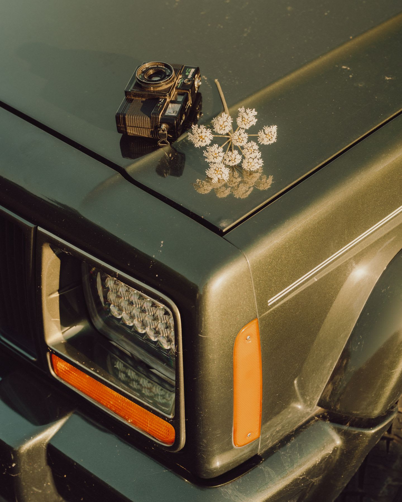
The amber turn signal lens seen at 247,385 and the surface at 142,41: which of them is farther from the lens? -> the surface at 142,41
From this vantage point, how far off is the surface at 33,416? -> 106.8 cm
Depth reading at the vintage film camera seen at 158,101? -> 102.2 cm
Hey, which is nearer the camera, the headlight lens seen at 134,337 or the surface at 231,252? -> the surface at 231,252
